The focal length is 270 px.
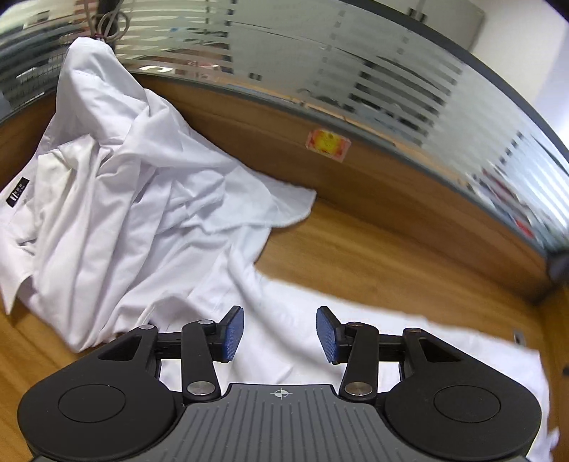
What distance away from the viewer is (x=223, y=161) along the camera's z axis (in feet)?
1.32

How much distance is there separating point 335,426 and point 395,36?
448mm

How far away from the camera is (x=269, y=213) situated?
0.38 meters

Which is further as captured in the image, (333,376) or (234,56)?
(234,56)

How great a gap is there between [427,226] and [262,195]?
1.027ft

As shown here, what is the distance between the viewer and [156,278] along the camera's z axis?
26.3cm

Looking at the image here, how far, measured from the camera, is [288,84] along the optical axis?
393 mm

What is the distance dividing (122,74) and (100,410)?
41.7 centimetres

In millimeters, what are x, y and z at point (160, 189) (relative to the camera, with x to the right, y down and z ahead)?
(-144, -49, 290)

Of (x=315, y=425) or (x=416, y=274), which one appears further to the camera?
(x=416, y=274)

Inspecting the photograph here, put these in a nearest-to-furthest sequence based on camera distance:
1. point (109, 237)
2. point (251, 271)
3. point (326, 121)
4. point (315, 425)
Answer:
point (315, 425), point (109, 237), point (251, 271), point (326, 121)

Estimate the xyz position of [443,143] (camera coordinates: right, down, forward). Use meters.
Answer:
(0.265, -0.149, 0.380)

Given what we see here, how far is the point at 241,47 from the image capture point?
36.7 cm

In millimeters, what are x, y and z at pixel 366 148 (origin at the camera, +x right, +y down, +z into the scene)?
(132, -134, 409)

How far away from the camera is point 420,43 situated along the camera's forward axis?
0.29 meters

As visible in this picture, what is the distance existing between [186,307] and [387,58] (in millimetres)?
431

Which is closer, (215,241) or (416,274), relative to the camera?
(215,241)

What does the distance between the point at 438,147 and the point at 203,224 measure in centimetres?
38.8

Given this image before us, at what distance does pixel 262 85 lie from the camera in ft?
1.31

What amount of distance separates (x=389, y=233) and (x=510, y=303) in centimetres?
36.7

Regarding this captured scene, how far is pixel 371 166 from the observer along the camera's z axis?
0.43m

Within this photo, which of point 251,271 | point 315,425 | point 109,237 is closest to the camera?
point 315,425

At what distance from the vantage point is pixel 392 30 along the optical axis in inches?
11.72
